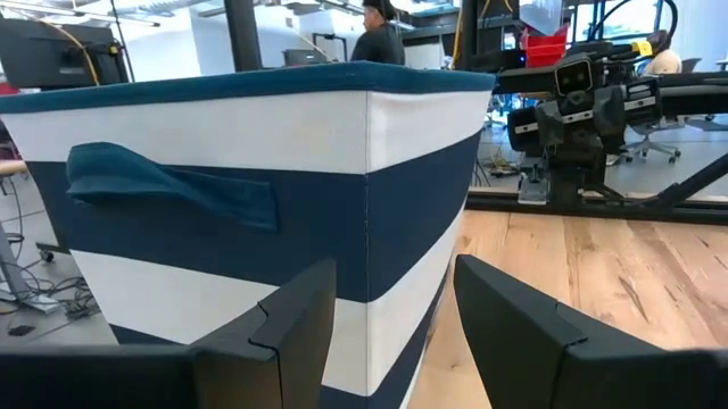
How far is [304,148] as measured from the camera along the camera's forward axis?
160 millimetres

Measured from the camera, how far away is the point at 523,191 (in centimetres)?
73.4

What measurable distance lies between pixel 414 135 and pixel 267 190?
74 mm

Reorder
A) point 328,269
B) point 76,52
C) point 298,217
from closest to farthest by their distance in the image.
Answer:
point 328,269, point 298,217, point 76,52

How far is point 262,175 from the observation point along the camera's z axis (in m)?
0.174

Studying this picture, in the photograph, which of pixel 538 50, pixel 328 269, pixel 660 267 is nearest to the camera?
pixel 328 269

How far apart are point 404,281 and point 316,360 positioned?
0.451 feet

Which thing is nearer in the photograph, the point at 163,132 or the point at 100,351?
the point at 100,351

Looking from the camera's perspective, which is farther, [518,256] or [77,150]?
[518,256]

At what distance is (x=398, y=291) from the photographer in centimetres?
20.8

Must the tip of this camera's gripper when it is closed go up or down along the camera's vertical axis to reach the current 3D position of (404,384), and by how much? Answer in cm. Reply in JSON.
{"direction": "down", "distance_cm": 11.4}

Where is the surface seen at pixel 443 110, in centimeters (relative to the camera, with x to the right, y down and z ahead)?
(3.9, -5.0, 18.7)

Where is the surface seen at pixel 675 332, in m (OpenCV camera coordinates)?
(0.309, 0.124, 0.366)

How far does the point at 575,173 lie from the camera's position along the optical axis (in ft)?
2.194

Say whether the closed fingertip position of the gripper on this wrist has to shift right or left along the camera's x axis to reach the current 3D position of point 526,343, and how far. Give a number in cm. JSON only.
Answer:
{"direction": "right", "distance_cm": 2.0}

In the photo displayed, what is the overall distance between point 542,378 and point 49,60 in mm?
2976

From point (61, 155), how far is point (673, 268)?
642 mm

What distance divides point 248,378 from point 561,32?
4.199ft

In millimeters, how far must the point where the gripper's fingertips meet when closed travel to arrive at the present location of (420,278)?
132

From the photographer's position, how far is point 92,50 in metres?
2.251

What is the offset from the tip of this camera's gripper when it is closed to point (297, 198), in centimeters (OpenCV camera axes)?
(-4.3, -2.4, 6.3)

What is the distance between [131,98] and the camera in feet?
0.602

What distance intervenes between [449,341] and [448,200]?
20.2cm

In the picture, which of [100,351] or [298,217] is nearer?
[100,351]

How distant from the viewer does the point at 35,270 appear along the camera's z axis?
2.659 m

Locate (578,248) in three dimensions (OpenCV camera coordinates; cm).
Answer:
(31.8, 6.0, 55.2)

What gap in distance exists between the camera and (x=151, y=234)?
0.219 meters
